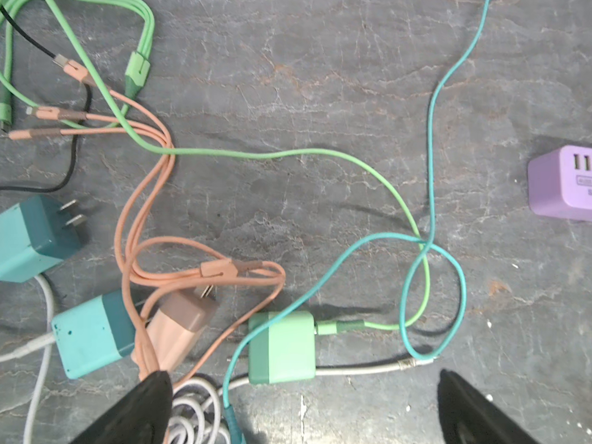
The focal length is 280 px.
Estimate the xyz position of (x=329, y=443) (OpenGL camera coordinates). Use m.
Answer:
(0.025, -0.153, -0.210)

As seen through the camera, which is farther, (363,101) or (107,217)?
(363,101)

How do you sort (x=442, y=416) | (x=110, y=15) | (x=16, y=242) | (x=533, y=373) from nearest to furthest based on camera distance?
1. (x=442, y=416)
2. (x=16, y=242)
3. (x=533, y=373)
4. (x=110, y=15)

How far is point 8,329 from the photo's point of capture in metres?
0.209

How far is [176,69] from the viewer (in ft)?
0.815

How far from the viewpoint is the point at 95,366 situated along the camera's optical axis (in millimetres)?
184

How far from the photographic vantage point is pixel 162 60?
24.9 centimetres

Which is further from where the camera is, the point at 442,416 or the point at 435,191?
the point at 435,191

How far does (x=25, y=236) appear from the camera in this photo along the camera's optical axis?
0.623 feet

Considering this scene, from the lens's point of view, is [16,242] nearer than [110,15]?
Yes

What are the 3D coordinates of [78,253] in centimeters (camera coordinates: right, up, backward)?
(-16.5, -2.2, -22.0)

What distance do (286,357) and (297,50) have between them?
24.1 centimetres

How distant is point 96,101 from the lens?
0.240m

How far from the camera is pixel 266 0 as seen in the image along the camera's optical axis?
0.264 m

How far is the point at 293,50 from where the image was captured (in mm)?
257

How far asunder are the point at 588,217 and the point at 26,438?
451mm

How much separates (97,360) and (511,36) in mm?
434

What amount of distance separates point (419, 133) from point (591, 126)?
0.574 feet

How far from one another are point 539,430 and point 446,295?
0.120m

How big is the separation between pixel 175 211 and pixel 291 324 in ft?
0.406

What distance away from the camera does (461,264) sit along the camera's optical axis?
0.236 m

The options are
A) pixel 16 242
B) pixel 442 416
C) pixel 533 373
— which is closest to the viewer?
pixel 442 416

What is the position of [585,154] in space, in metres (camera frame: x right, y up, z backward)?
(0.238, 0.052, -0.225)
